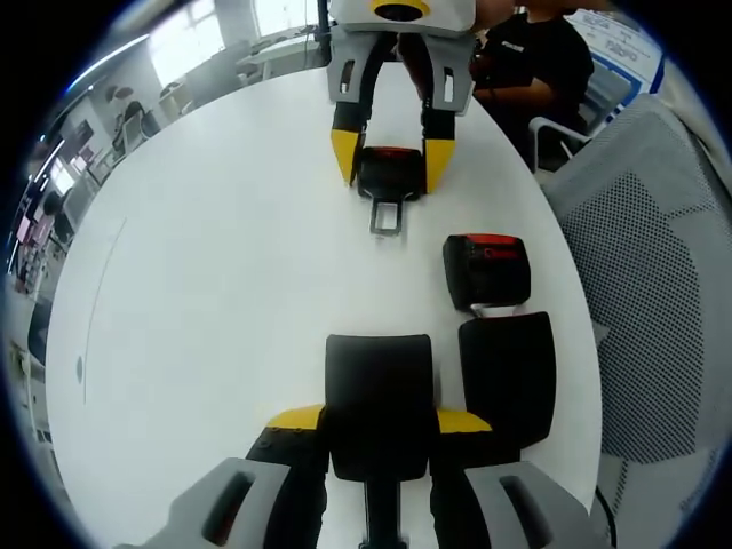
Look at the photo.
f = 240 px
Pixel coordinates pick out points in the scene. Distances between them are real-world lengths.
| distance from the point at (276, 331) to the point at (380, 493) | 4.2 inches |
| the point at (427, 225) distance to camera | 6.6 inches |
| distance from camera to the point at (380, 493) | 2.8 inches |
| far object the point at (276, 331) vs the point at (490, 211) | the point at (490, 211) |
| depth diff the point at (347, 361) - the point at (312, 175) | -3.6 inches |
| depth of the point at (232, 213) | 7.0 inches |
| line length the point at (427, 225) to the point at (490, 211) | 2.3 inches |
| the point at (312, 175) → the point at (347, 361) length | 6.5 inches |
